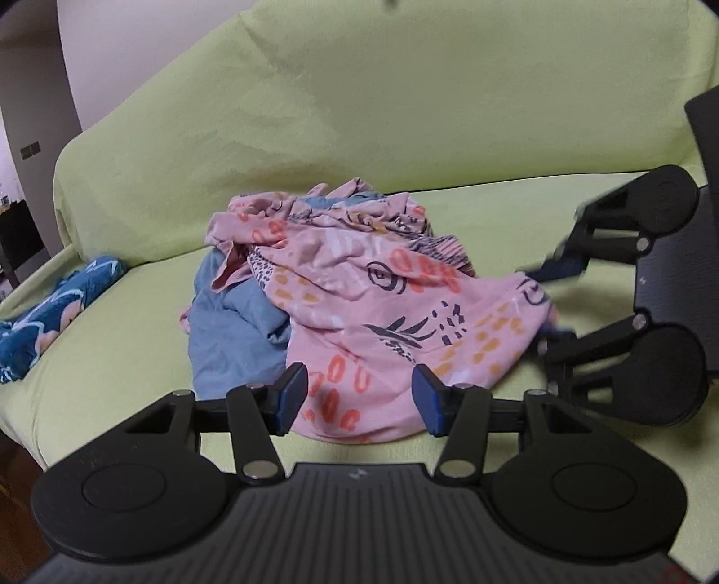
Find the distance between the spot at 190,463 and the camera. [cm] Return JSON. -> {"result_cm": 5.8}
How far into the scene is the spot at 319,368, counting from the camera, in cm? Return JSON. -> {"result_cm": 19.1}
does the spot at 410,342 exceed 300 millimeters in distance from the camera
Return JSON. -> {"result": false}
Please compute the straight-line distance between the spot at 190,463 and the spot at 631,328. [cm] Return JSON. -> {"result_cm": 16.0}
